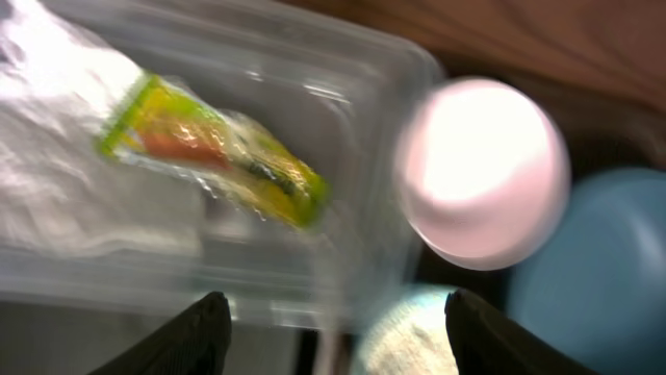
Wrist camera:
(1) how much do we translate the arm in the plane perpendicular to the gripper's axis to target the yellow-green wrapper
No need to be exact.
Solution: left 8 centimetres, up 0 centimetres
